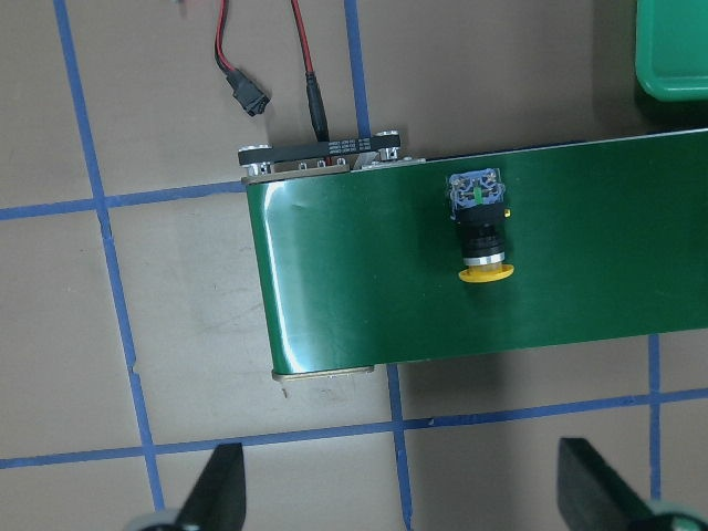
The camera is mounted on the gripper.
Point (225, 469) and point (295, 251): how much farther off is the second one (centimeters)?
25.8 cm

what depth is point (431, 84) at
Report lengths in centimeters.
43.2 cm

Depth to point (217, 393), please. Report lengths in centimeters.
48.3 cm

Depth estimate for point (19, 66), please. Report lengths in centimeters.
43.4 cm

